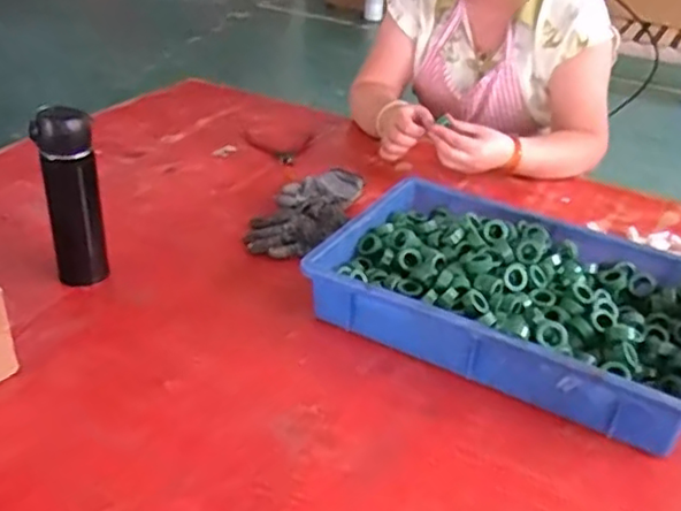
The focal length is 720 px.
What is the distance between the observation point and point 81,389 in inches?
28.72

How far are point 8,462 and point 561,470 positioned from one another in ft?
1.65

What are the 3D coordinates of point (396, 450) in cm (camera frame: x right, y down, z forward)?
(5.2, 18.3, 67.4)

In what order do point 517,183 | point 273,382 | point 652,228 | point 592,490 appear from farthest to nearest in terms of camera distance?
point 517,183, point 652,228, point 273,382, point 592,490

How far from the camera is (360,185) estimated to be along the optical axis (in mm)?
1130

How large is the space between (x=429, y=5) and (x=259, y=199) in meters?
0.55

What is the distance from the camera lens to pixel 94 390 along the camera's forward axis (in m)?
0.73

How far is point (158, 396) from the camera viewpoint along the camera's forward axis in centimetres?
73.4

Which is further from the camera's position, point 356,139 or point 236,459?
point 356,139

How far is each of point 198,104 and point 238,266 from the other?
2.084 feet

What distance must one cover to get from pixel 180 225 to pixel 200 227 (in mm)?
30

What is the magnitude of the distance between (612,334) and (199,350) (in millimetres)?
442

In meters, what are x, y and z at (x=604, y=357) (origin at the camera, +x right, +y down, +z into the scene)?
(0.273, 0.105, 0.743)

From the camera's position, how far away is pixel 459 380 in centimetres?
77.6

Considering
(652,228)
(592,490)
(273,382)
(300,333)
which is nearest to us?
(592,490)

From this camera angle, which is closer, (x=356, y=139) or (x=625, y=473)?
(x=625, y=473)

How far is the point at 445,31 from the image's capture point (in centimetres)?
134.6

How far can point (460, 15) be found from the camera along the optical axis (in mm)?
1329

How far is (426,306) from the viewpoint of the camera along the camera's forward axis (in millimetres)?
779

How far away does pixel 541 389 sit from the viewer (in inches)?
28.56

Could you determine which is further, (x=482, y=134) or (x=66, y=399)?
(x=482, y=134)

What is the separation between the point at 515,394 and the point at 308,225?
0.39 meters

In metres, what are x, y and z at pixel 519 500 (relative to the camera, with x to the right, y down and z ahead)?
(0.158, 0.216, 0.636)
